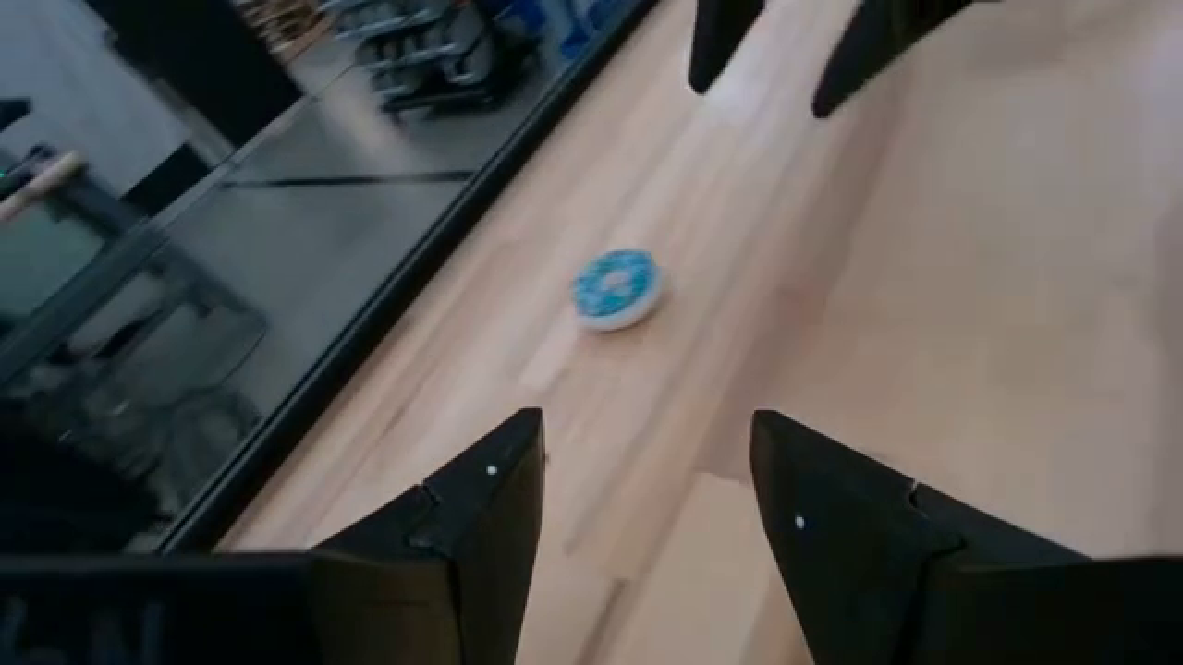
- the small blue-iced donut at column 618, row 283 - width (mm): 46
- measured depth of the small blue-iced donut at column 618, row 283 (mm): 305
